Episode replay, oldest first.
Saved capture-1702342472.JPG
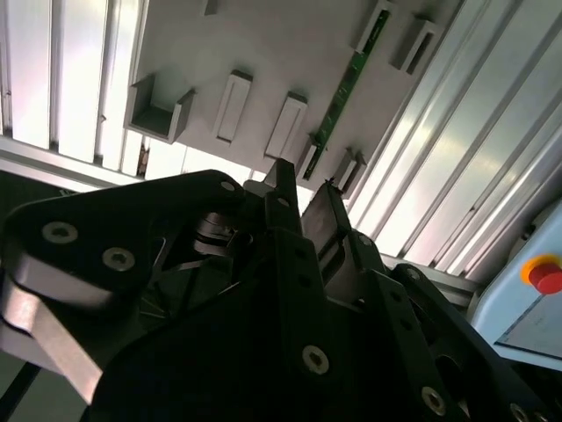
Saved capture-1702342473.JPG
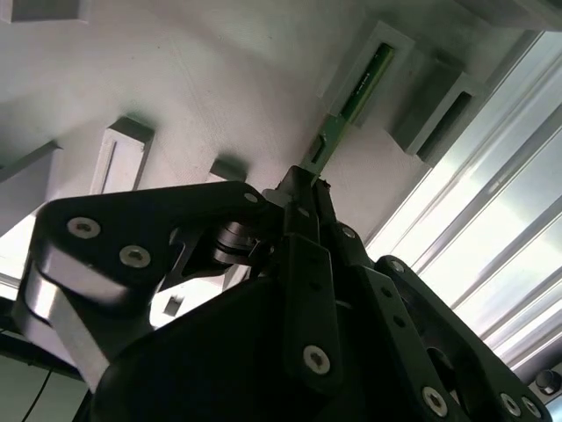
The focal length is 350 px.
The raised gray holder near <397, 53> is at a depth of 122 mm.
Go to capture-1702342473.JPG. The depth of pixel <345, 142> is 162 mm.
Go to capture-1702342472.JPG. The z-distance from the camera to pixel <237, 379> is 62 mm.
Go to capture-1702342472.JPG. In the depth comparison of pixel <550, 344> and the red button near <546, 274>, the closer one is the red button near <546, 274>.
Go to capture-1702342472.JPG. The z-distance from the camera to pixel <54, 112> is 300 mm.
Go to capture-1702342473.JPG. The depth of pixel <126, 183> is 166 mm.
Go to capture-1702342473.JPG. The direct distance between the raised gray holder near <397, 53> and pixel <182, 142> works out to 99 mm.
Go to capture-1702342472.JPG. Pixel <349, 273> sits 109 mm from the camera.
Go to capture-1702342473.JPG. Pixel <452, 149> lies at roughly 172 mm from the camera.
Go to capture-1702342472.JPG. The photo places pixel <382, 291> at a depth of 90 mm.
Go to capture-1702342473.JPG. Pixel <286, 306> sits 72 mm from the camera.
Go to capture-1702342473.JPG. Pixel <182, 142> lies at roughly 162 mm from the camera.
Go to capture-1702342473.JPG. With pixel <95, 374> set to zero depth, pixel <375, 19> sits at 74 mm.
